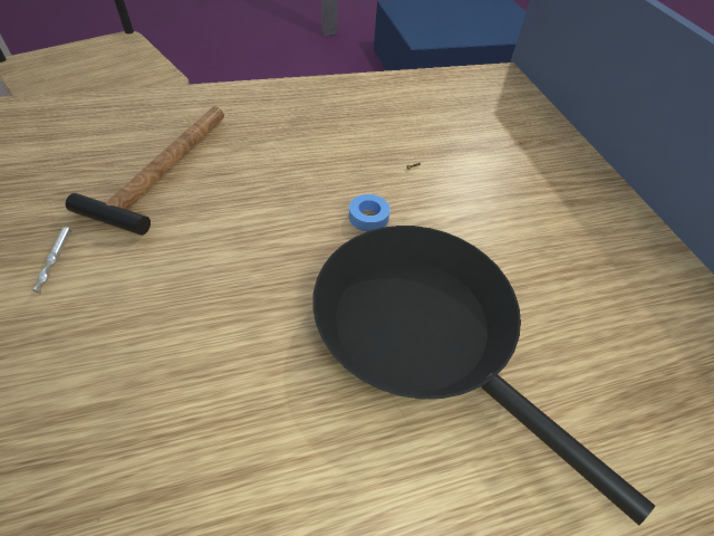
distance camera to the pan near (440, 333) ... 54 cm
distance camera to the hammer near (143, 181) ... 66 cm
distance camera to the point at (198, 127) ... 74 cm
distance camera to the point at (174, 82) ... 138 cm
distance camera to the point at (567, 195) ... 72 cm
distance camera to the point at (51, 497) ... 42 cm
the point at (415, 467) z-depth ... 45 cm
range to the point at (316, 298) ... 52 cm
